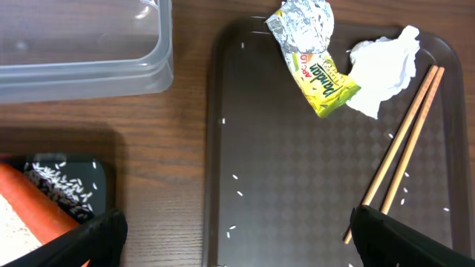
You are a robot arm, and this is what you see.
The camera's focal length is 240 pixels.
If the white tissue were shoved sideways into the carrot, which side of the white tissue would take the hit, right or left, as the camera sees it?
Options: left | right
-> left
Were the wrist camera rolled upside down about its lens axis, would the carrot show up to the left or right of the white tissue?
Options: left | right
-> right
